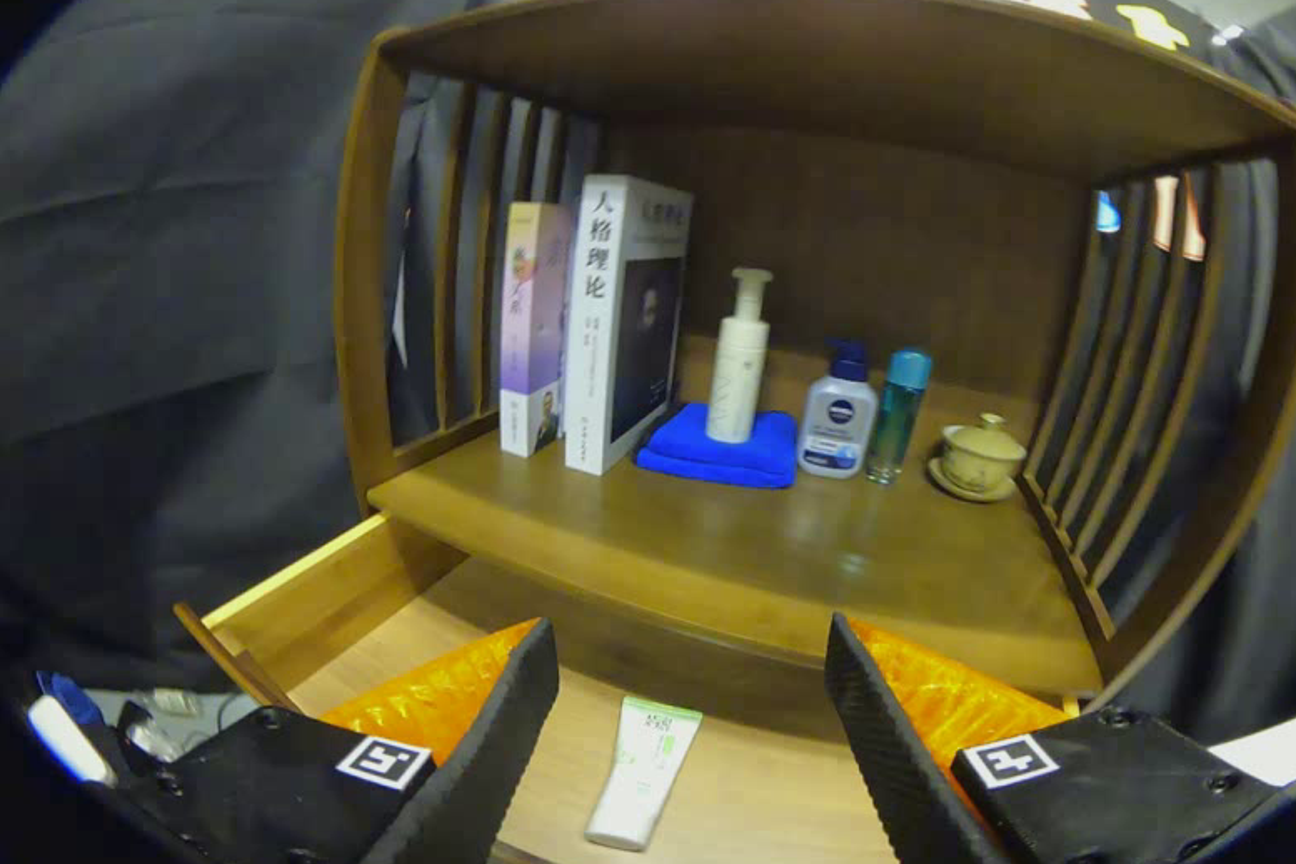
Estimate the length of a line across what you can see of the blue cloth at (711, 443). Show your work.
Real size ≈ 12.6 cm
Edge pixels: (649, 438), (792, 451)
Size in the image = √((792 - 649)² + (451 - 438)²) = 144 px
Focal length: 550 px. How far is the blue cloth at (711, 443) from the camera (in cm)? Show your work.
Distance = focal length × real size / size in the image = 550 × 12.6 / 144 = 48.1 cm
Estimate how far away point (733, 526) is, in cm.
39.5
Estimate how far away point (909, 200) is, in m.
0.50
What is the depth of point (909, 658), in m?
0.12
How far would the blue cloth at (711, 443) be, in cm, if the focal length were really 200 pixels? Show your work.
Distance = focal length × real size / size in the image = 200 × 12.6 / 144 = 17.5 cm
